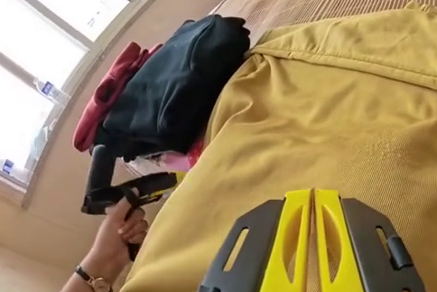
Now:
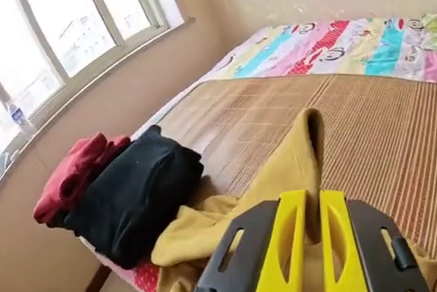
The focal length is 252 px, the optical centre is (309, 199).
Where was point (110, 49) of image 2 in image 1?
[125, 6]
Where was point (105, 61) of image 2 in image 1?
[123, 17]
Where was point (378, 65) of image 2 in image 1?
out of view
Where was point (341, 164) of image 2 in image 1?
out of view
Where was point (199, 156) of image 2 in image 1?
[242, 21]
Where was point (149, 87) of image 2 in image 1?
[174, 27]
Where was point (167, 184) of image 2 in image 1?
[212, 48]
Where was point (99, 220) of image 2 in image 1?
[142, 105]
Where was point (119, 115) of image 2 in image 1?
hidden
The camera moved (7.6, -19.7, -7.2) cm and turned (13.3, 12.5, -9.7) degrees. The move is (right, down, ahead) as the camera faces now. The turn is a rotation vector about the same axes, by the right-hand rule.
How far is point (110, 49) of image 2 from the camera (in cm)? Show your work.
Same point in image 1: (125, 6)
Lens distortion: too large to triangulate
Estimated depth ≈ 110.5 cm
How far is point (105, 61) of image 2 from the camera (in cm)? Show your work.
Same point in image 1: (123, 17)
Lens distortion: too large to triangulate
Estimated depth ≈ 107.4 cm
